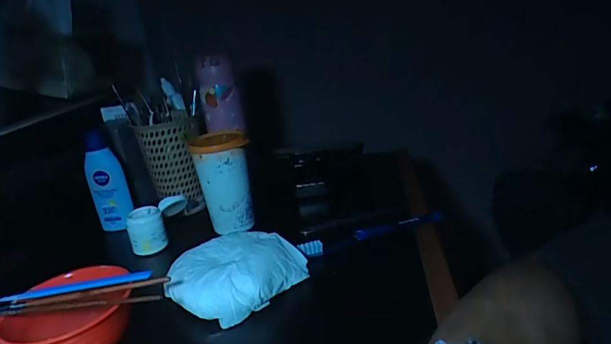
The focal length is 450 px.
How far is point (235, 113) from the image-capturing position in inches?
26.64

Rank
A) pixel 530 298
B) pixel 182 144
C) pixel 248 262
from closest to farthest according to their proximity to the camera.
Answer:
pixel 530 298 → pixel 248 262 → pixel 182 144

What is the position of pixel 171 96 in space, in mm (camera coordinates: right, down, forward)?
(-222, -126, 745)

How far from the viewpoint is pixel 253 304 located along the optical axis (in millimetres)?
417

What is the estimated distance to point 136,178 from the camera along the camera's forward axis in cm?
68.9

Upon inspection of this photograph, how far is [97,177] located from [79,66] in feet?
0.665

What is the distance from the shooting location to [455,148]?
1.071 metres

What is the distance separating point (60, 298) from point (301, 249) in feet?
0.776

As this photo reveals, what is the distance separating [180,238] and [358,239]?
0.836 feet

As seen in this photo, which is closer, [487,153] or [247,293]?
[247,293]

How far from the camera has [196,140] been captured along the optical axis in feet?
1.811

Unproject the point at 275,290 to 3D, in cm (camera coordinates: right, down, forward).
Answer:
(-2.9, 11.4, 43.5)

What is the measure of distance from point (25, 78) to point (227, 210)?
401 millimetres

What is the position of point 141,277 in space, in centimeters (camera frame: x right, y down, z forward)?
(-15.0, 9.6, 41.0)

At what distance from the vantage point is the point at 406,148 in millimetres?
966

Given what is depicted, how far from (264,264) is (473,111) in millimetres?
680

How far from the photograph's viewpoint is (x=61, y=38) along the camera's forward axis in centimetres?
68.7

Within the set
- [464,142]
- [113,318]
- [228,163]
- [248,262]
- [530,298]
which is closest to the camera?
[530,298]

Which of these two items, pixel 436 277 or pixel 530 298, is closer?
pixel 530 298

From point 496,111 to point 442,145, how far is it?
0.139m

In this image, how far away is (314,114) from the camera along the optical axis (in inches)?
36.71

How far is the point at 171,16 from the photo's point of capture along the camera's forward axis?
34.21 inches

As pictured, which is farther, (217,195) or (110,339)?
(217,195)
